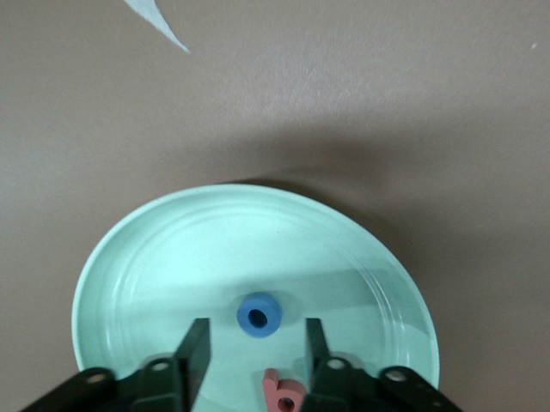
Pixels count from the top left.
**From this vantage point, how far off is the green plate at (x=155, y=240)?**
7.0 inches

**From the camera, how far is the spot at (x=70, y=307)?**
8.5 inches

